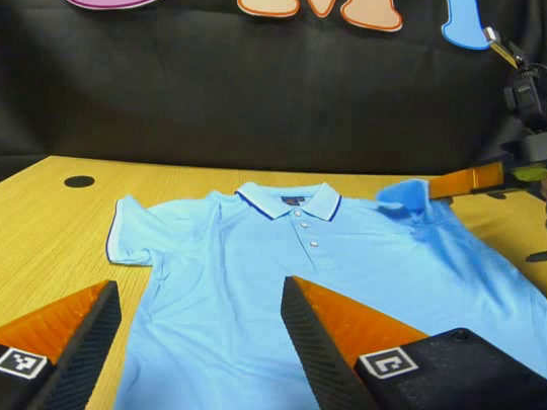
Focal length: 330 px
**Question:** Camera distance of the point at (418, 100)?
**Answer:** 61.9 cm.

**Question:** Between the point at (135, 315) and the point at (290, 11), what's closest to the camera?
**Answer:** The point at (135, 315).

**Question:** Length of the straight line joining the point at (135, 315) and the point at (36, 265)?
**Answer:** 12.9 cm.

**Question:** Give the depth of the point at (60, 356) relative to the camera.
**Answer:** 7.5 cm.

**Question:** Tell me the distance between the camera and the point at (339, 55).
**Answer:** 54.7 cm.

**Question:** Is the point at (36, 265) set back farther from the camera than the point at (86, 133)?
**Answer:** No.

**Question:** Kindly provide the distance between the point at (418, 100) and the point at (290, 11).
**Answer:** 34.3 cm.

